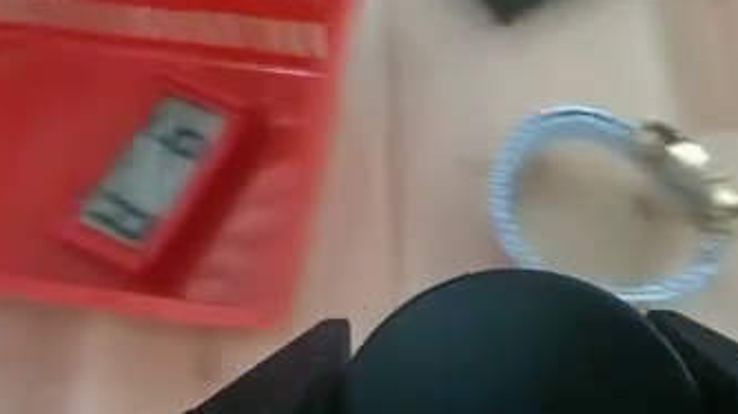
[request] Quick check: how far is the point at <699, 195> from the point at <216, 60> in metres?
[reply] About 0.156 meters apart.
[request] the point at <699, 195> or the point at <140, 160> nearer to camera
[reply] Closer: the point at <699, 195>
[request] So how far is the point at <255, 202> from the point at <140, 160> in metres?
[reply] Looks like 0.035 meters.
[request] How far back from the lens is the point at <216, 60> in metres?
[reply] Maybe 0.242 meters.
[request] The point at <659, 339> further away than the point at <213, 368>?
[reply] No.
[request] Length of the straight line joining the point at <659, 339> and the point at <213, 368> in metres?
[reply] I get 0.148 meters.
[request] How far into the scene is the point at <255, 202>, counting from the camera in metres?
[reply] About 0.221 meters from the camera.
